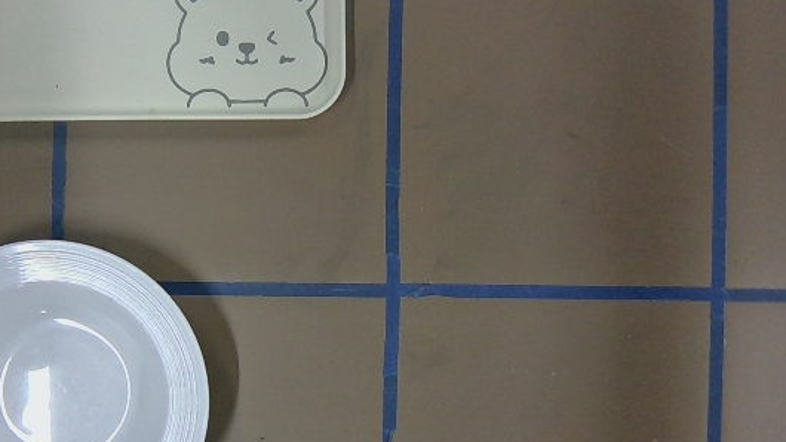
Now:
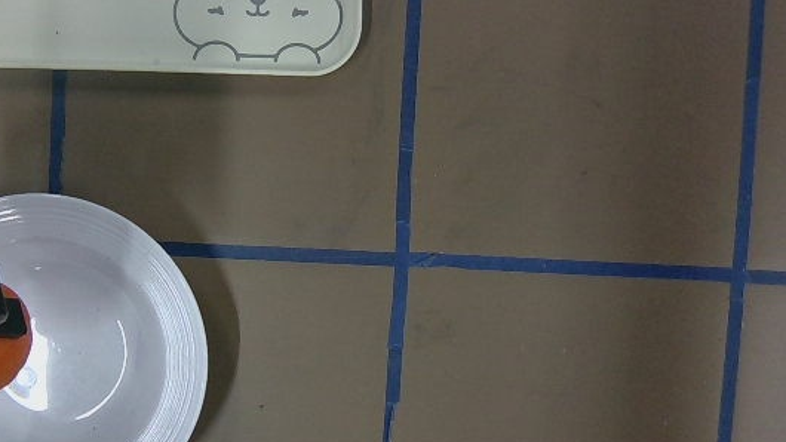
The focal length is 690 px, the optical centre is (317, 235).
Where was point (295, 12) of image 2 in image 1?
[283, 59]
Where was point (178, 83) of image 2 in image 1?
[173, 130]
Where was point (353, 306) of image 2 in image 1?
[348, 337]
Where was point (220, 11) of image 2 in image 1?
[211, 60]
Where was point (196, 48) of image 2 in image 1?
[189, 96]
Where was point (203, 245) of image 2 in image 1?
[202, 283]
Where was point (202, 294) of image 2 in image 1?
[201, 331]
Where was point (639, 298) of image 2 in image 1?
[624, 320]
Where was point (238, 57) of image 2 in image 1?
[229, 103]
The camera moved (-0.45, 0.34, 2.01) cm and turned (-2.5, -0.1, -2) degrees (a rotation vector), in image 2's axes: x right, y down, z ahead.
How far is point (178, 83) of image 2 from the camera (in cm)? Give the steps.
In image 1: (173, 130)
Lens distortion: small
Without the rotation = (173, 130) rotated by (2.5, 0.1, 2) degrees = (177, 94)
Parallax in y = 94 − 83 = 11 px
Pixels from centre = 94 − 235 = -141 px
Depth = (focal length × move down − pixels from centre × move ahead) ÷ parallax = (690 × 0.34 − (-141) × 2.01) ÷ 11 = (234.6 − (-283.41)) ÷ 11 = 518.01 ÷ 11 = 47.1 cm
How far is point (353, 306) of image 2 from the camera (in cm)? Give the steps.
In image 1: (348, 337)
Lens distortion: small
Without the rotation = (348, 337) rotated by (2.5, 0.1, 2) degrees = (346, 307)
Parallax in x = 346 − 353 = -7 px, too small to triangulate
Depth by eye ≈ 48.9 cm
